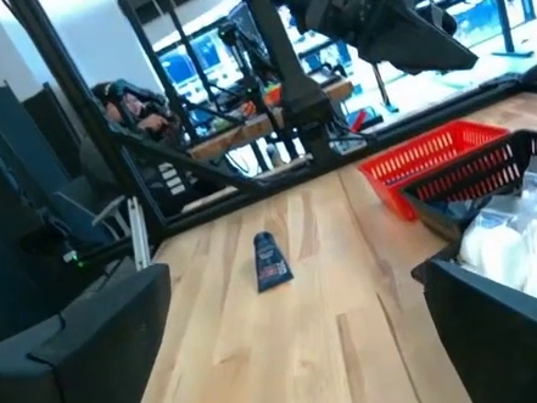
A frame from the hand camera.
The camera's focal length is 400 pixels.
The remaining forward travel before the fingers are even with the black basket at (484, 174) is 33.3 centimetres.
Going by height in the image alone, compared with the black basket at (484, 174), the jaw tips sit lower.
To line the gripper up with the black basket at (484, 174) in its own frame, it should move 22.5 centimetres right and 5.2 centimetres down.
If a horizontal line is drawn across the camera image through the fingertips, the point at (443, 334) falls below it.
